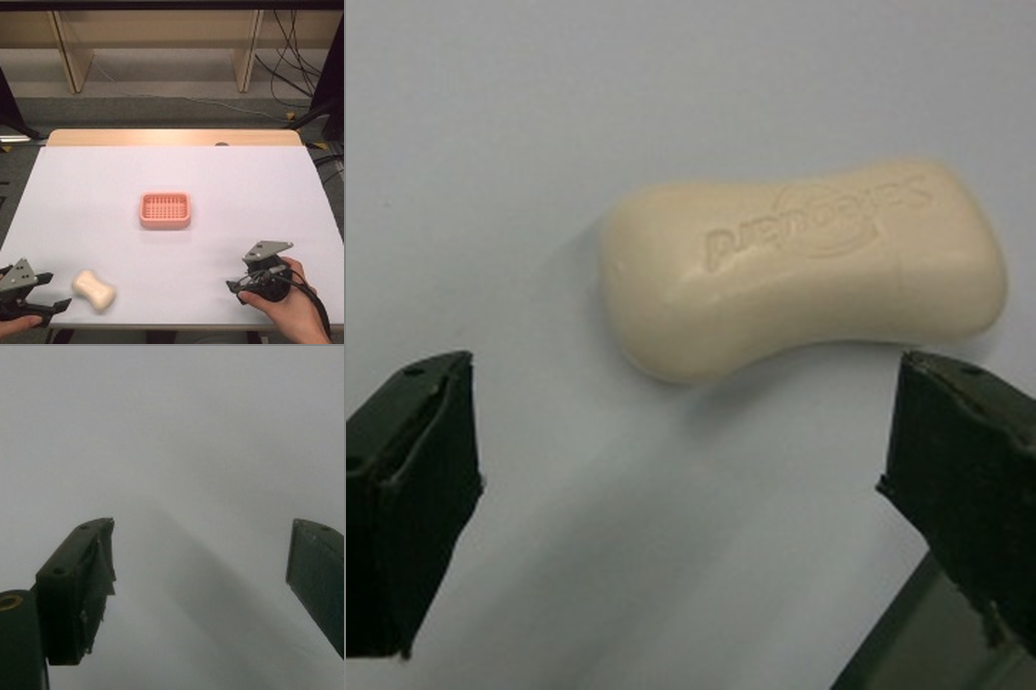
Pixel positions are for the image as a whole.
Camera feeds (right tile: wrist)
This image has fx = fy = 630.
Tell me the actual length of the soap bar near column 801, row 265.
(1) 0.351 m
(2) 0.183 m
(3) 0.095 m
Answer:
(3) 0.095 m
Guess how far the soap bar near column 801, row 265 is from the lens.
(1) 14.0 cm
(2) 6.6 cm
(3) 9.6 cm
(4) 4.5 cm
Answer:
(1) 14.0 cm
